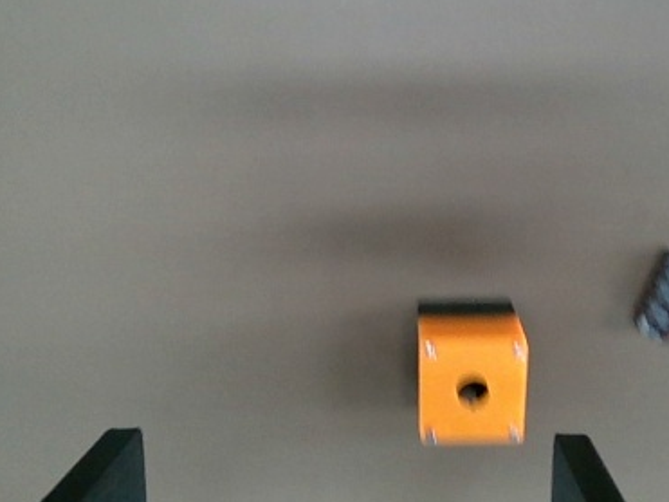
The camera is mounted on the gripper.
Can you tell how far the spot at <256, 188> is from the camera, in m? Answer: It's 0.500 meters away.
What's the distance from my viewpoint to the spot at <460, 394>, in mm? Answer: I'd estimate 489 millimeters.
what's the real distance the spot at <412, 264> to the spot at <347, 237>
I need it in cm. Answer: About 5.2 centimeters apart.
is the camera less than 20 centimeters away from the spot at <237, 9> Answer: no
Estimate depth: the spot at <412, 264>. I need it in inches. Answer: The spot at <412, 264> sits about 20.2 inches away.
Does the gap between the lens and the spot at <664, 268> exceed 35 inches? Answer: no
